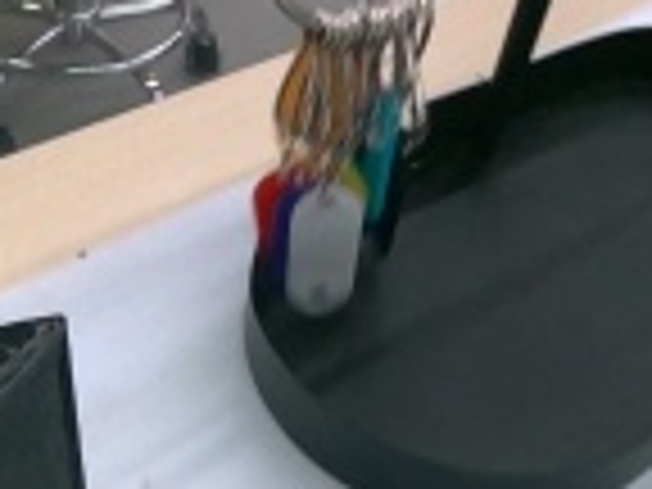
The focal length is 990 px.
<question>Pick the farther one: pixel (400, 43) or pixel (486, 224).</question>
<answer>pixel (486, 224)</answer>
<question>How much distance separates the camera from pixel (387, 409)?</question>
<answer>30.9 cm</answer>
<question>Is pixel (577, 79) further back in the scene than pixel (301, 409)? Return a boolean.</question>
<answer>true</answer>
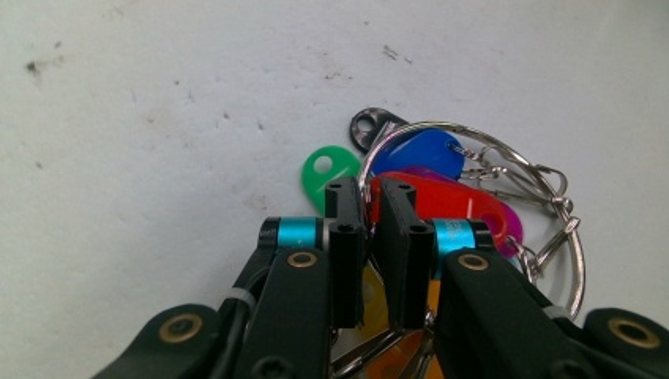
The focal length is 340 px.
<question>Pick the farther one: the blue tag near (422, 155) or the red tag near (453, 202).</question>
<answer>the blue tag</answer>
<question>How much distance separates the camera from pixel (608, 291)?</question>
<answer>12.9 cm</answer>
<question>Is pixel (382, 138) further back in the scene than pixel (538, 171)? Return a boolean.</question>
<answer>false</answer>
